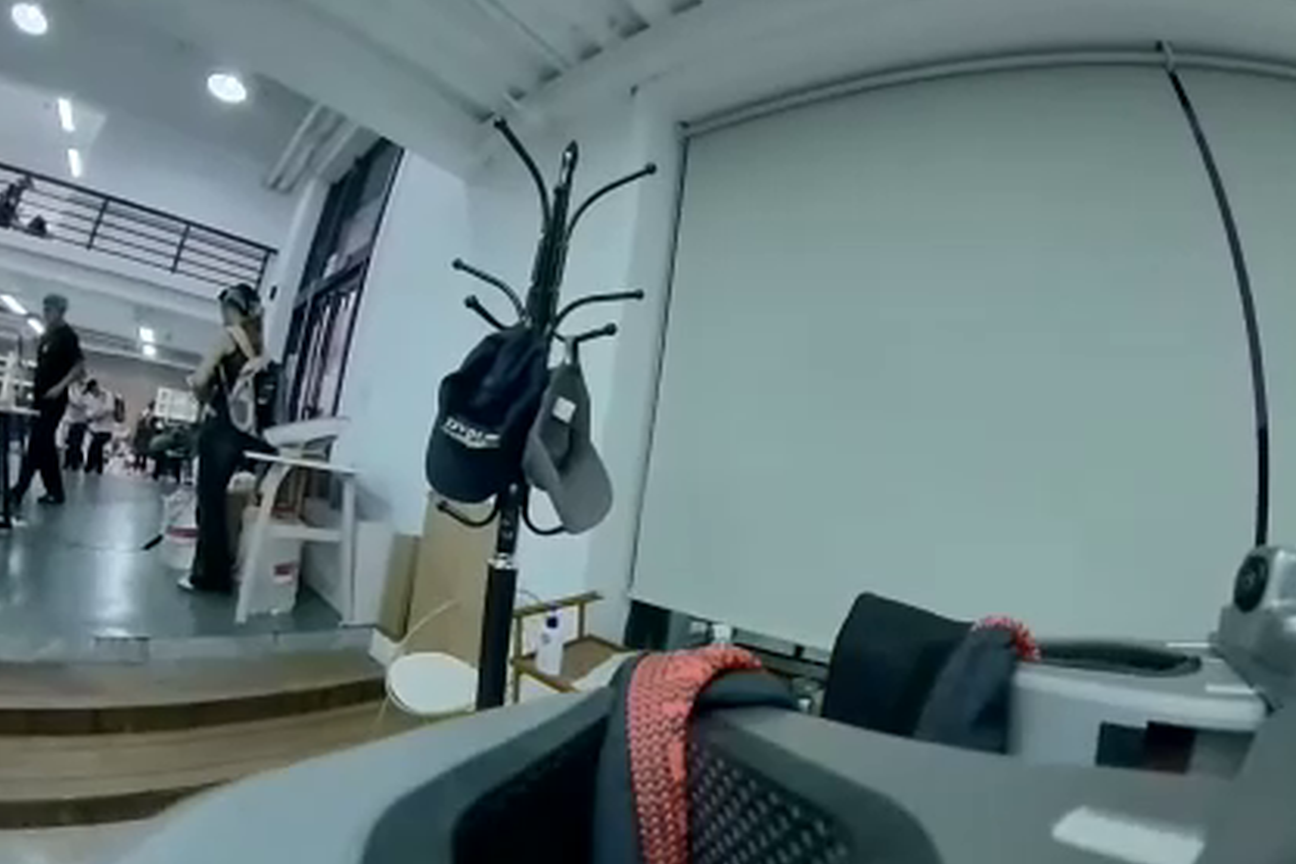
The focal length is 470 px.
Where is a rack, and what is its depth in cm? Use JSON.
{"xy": [536, 312], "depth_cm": 73.5}
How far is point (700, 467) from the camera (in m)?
1.458
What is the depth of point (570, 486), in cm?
74.9
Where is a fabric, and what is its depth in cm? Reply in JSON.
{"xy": [564, 411], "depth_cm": 72.2}
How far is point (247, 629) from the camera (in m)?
1.603
